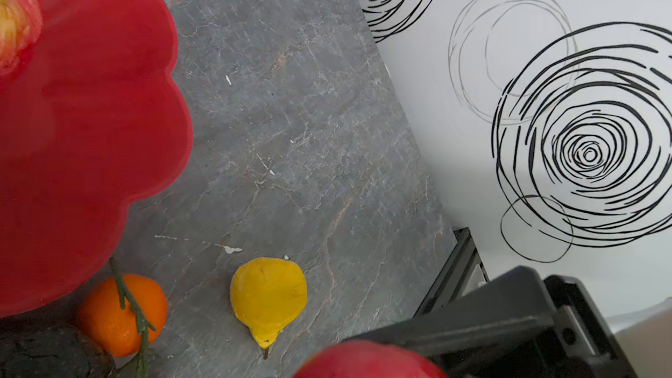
Tell me how wide the wrinkled yellow pear-like fruit at (270, 287) is. Answer in centimeters.

About 5.5 cm, judging by the image.

Estimate how far from the lens the red flower-shaped fruit bowl at (1, 188) is. Answer in centimeters.

It's roughly 19.2 cm from the lens.

Roughly how far is the red flower-shaped fruit bowl at (1, 188) from the wrinkled yellow pear-like fruit at (270, 287) in the actual scene (centimeters)?

I'd say 15.7 cm.

